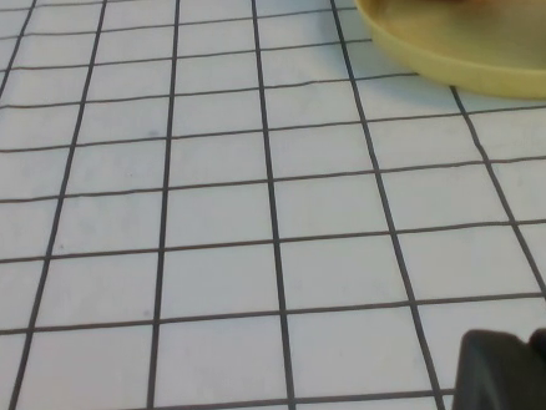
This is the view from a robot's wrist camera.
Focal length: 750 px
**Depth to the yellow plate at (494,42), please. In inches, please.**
About 16.3 in

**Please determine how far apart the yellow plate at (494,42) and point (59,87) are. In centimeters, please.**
About 23.8 cm

